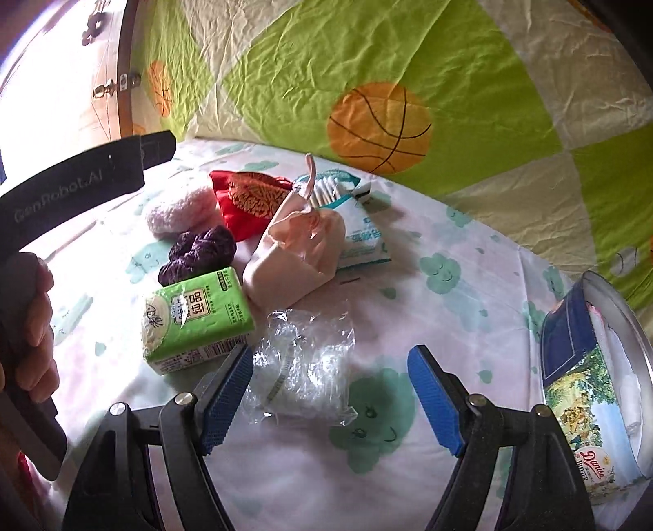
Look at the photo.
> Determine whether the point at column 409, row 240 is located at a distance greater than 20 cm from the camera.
yep
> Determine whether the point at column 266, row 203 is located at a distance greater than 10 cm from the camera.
yep
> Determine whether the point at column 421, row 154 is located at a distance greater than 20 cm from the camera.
yep
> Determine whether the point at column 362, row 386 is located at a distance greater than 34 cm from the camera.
nope
